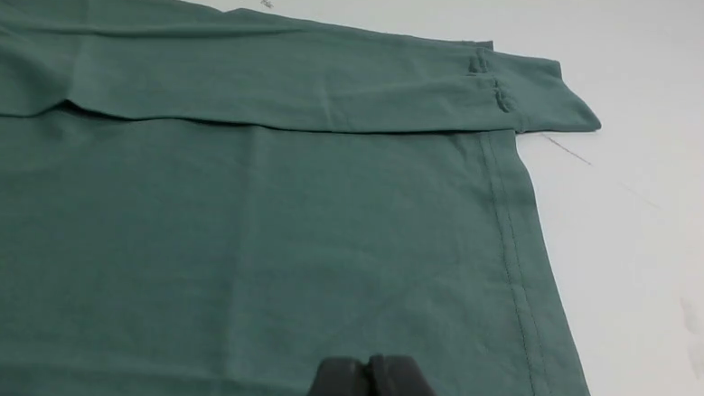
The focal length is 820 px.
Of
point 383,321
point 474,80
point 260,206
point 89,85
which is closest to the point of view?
point 383,321

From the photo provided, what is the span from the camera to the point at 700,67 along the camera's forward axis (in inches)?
24.65

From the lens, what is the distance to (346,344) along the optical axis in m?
0.328

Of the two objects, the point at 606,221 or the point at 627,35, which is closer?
the point at 606,221

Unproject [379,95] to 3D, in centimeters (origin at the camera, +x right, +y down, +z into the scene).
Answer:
(1.7, -6.4, 51.2)

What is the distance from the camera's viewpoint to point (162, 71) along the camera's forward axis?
50.1 centimetres

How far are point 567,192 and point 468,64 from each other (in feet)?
0.510

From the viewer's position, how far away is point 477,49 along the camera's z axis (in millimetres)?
591

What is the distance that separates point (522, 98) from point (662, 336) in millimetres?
218

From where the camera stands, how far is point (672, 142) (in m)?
0.514

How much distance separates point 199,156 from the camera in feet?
1.402

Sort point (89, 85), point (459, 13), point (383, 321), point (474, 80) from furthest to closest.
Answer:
point (459, 13) → point (474, 80) → point (89, 85) → point (383, 321)

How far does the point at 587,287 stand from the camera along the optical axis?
38.1 cm

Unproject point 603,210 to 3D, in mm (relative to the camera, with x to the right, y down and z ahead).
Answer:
(134, 7, 439)

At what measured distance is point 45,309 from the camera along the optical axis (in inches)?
12.69

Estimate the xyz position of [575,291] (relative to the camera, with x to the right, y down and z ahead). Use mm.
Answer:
(102, 43, 377)

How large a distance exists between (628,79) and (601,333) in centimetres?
28.6

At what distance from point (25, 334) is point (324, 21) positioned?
14.15 inches

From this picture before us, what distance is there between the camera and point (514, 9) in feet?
2.219

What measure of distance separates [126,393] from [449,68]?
347mm

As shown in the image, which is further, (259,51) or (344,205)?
(259,51)

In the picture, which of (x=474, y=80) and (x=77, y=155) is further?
(x=474, y=80)

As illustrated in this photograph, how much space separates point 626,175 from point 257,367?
0.263 meters
